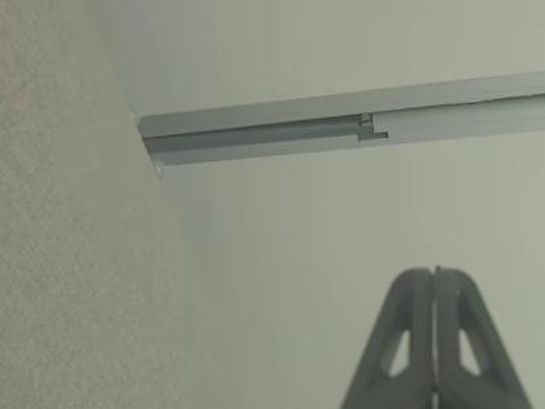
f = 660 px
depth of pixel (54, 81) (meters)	0.341
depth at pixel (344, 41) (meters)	0.691
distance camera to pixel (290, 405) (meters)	1.077
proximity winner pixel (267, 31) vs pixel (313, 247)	pixel (267, 31)
